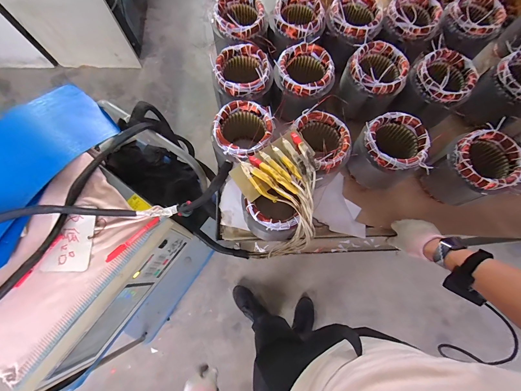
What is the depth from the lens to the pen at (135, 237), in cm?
57.8
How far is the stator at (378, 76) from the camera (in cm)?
70.3
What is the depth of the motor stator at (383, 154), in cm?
65.5
